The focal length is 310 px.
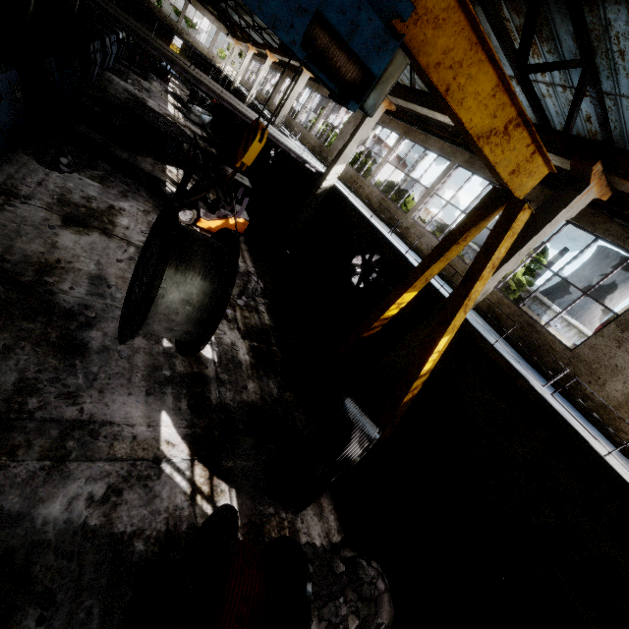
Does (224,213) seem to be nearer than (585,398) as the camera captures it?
No

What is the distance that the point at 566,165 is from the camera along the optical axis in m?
6.84

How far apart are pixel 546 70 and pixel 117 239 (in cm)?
1061

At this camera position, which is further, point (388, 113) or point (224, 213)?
point (388, 113)

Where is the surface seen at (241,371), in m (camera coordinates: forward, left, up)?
(7.62, 1.77, -1.37)

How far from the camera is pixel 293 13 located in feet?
9.49

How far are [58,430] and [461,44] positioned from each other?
24.0 ft

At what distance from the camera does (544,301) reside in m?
47.1

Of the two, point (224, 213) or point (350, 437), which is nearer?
point (350, 437)

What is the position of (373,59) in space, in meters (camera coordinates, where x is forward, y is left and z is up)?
(3.33, -0.63, 2.70)

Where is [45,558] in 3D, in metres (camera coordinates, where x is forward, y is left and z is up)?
(3.49, 2.98, -2.71)

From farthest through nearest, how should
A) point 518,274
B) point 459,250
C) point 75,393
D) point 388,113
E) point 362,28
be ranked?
point 518,274
point 388,113
point 459,250
point 75,393
point 362,28

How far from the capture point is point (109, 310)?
655 centimetres

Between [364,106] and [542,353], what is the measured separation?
8.26 m

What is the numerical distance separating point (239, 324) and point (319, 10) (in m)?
7.14

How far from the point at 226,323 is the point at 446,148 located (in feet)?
37.9

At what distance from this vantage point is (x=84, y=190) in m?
9.20

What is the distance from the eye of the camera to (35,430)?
4.29m

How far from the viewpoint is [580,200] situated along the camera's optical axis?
6.34 m

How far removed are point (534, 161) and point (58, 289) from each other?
902 centimetres

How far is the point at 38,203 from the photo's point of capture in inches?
300

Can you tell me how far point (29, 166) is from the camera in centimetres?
847

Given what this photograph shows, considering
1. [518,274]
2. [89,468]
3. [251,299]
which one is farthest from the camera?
[518,274]
